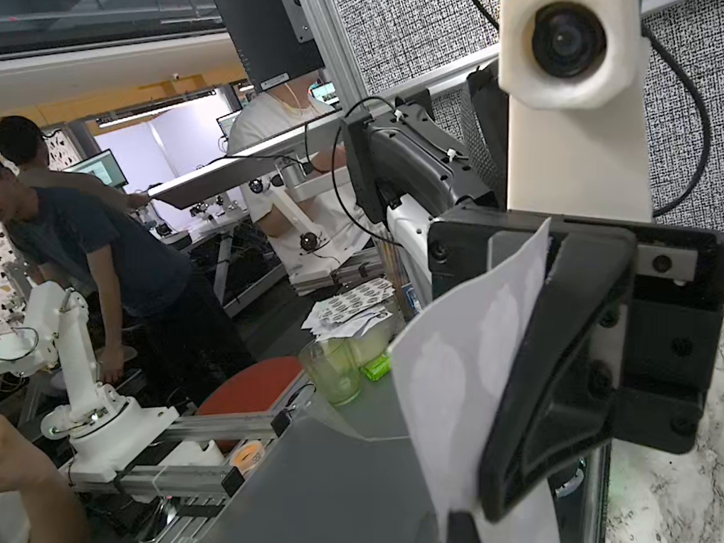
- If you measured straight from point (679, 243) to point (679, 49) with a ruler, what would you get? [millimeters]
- about 563 mm
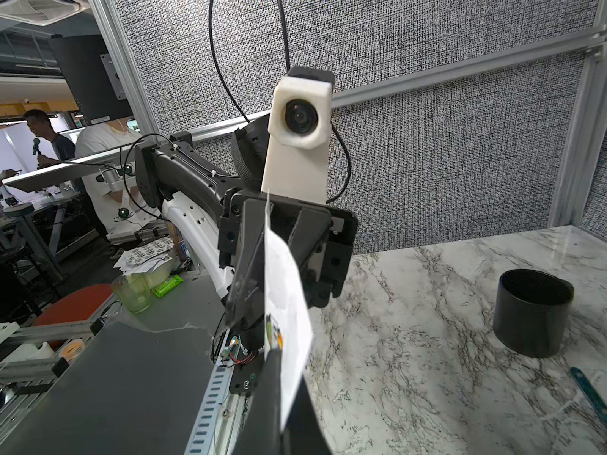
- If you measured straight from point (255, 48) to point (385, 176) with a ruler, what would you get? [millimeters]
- about 458 mm
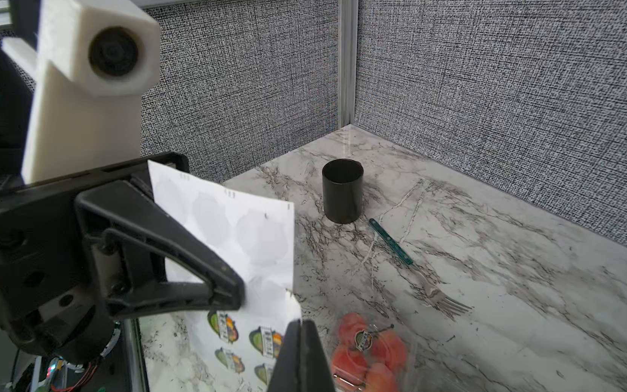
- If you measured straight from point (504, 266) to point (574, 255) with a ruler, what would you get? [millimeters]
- about 120 mm
